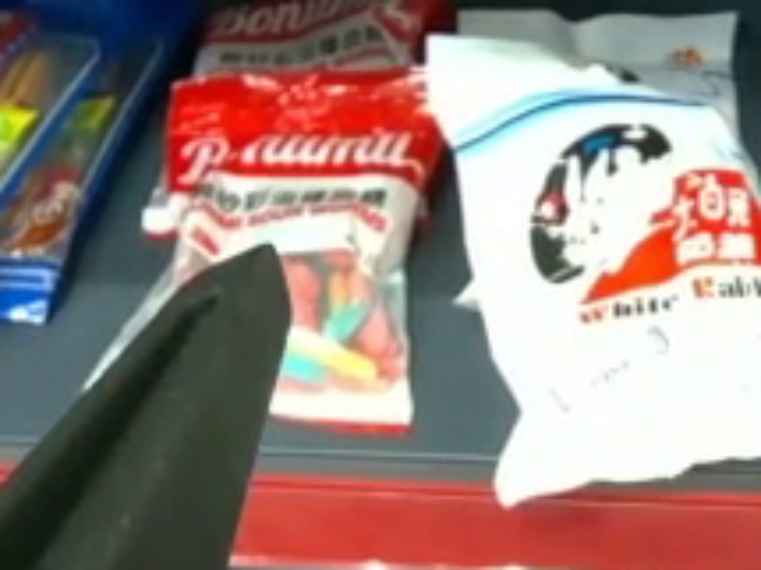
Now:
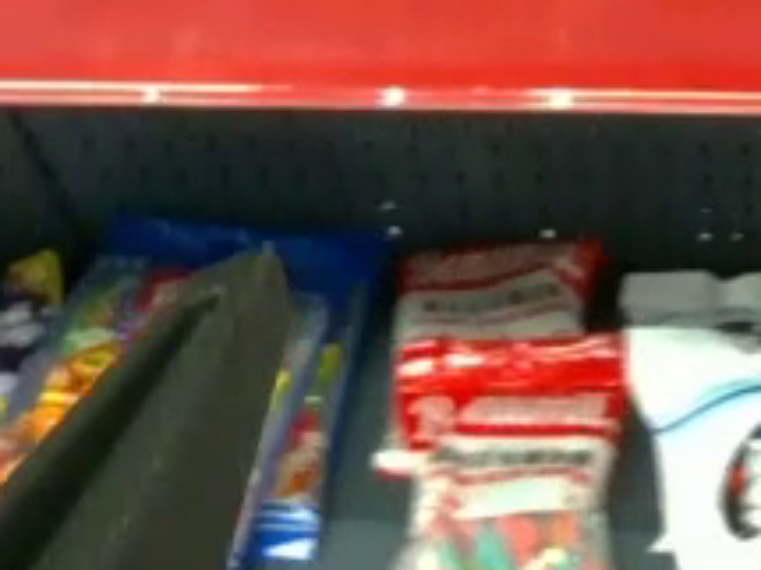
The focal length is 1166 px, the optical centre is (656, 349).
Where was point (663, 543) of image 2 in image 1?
[466, 293]
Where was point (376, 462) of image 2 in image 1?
[143, 221]
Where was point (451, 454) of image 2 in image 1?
[216, 194]
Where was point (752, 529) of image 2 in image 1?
[569, 268]
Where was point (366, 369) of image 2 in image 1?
[147, 127]
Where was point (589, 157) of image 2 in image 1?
out of view
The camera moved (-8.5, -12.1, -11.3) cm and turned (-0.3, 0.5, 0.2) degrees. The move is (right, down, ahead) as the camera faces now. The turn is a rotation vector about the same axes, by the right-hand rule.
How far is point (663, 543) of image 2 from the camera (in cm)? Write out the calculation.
Same point in image 1: (466, 293)
Lens distortion: small
Corrected for the turn = (466, 293) rotated by (0.3, -0.5, -0.2) degrees = (455, 287)
Parallax in y = 287 - 543 = -256 px
Pixels from centre = 287 - 349 = -62 px
Depth = (focal length * move down - pixels from centre * move ahead) / parallax = (1166 * (-12.1) - (-62) * (-11.3)) / (-256) = (-14108.6 - 700.6) / (-256) = -14809.2 / (-256) = 57.8 cm
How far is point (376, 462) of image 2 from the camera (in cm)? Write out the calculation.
Same point in image 1: (143, 221)
Lens distortion: small
Corrected for the turn = (143, 221) rotated by (0.3, -0.5, -0.2) degrees = (130, 216)
Parallax in x = 130 - 376 = -246 px
Pixels from centre = 130 - 656 = -526 px
Depth = (focal length * move right - pixels from centre * move ahead) / parallax = (1166 * (-8.5) - (-526) * (-11.3)) / (-246) = (-9911 - 5943.8) / (-246) = -15854.8 / (-246) = 64.5 cm
